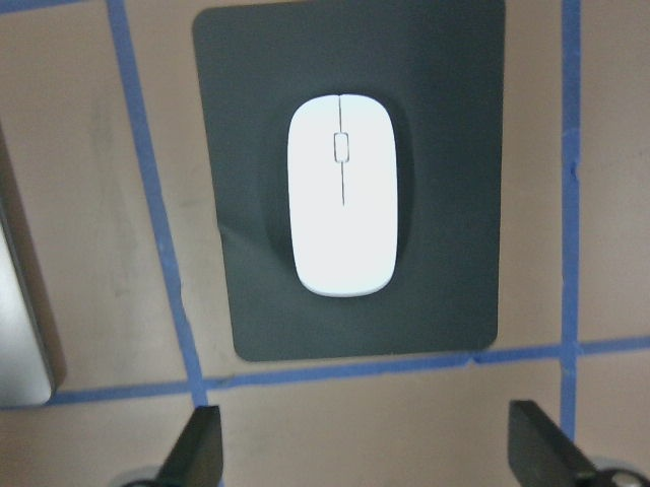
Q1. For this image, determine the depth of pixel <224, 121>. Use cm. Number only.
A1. 26.3

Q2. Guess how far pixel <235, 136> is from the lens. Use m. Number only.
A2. 0.265

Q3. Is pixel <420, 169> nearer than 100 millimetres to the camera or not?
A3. Nope

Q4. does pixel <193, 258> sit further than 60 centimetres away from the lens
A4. Nope

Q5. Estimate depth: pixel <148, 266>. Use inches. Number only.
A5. 11.2

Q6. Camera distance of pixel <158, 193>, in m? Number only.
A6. 0.274

